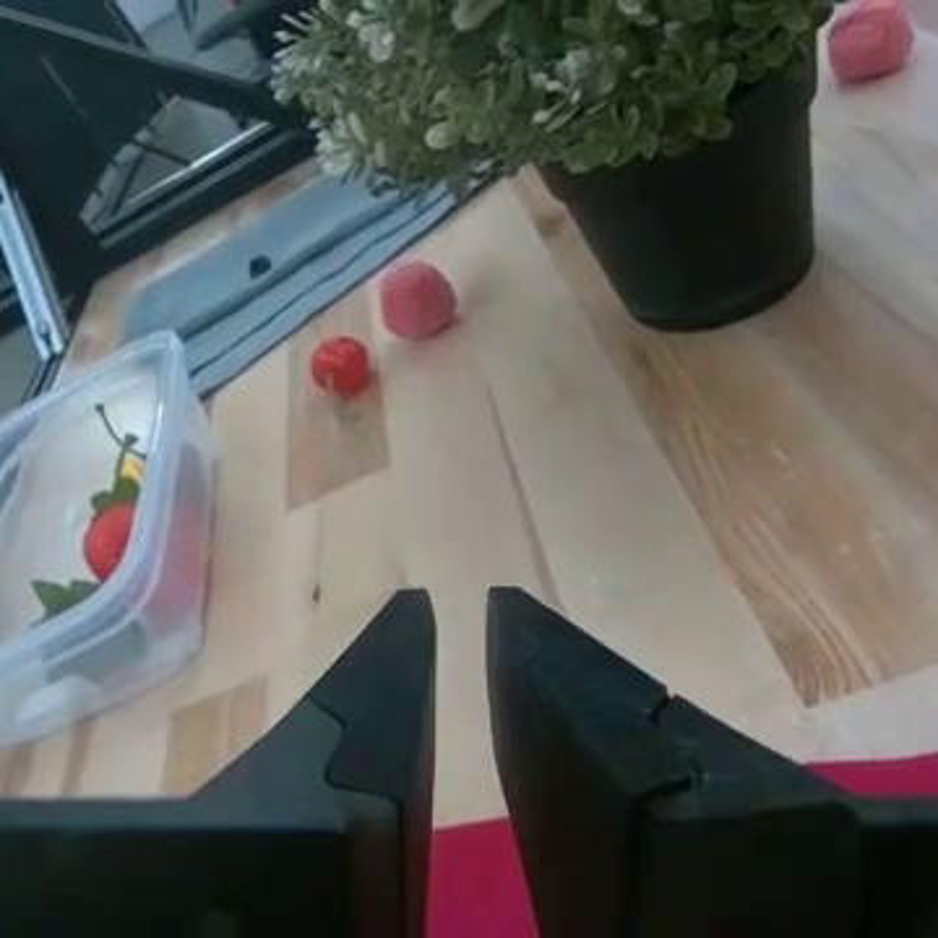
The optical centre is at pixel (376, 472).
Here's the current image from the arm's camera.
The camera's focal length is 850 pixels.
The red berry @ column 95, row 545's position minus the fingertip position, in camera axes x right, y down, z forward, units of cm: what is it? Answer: (-11.2, 0.7, 19.7)
